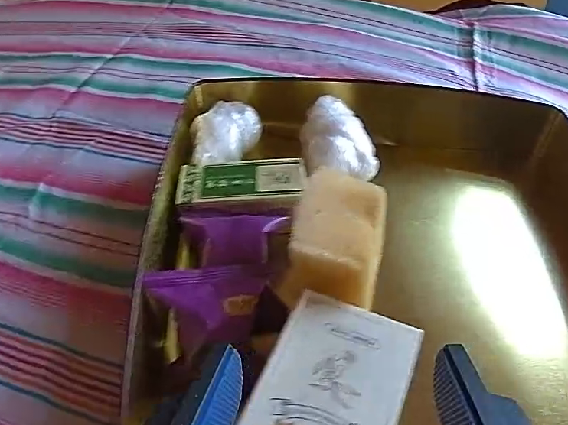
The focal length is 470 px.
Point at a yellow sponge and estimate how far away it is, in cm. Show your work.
Location: (340, 210)
Opposite edges: (291, 233), (381, 251)
Span in pixels = √((381 − 291)² + (251 − 233)²) = 92 px
Actual span ≈ 3.8 cm
Depth = focal length × actual span ÷ span in pixels = 470 × 3.8 ÷ 92 = 19.4 cm
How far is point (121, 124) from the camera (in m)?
0.327
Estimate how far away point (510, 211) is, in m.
0.317
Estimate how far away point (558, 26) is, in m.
0.526
